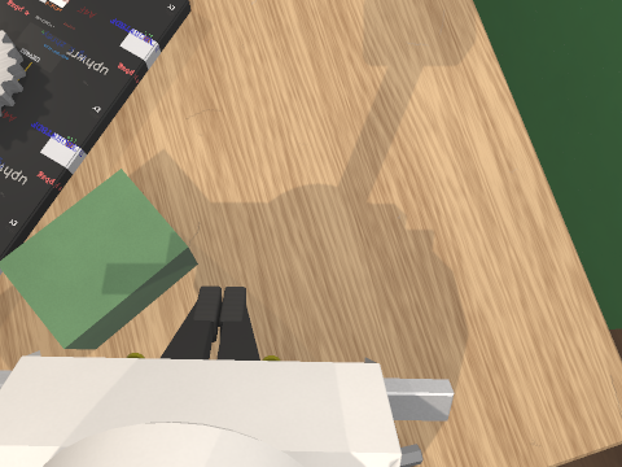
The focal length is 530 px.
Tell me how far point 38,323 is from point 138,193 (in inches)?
3.50

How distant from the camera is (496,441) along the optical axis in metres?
0.263

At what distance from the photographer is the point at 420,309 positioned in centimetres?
27.3

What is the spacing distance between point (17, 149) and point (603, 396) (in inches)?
12.61

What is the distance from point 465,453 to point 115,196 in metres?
0.204

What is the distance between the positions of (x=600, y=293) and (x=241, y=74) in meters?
0.611

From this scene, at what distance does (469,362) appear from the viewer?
10.63 inches

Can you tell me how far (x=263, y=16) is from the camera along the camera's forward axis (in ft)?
0.983

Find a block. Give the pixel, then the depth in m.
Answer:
(99, 263), 0.214 m

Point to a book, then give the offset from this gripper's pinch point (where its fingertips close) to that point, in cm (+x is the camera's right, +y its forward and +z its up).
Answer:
(5, 161), offset (-12.3, 7.5, 5.8)

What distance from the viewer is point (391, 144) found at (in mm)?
291

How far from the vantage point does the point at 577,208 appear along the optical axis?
2.317 ft

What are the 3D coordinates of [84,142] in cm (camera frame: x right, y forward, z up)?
(-11.6, 26.2, 4.7)

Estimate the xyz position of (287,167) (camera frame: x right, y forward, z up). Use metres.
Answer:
(-0.013, 0.281, 0.035)

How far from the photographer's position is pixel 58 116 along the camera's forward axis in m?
0.263

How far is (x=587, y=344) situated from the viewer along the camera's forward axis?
0.917 ft
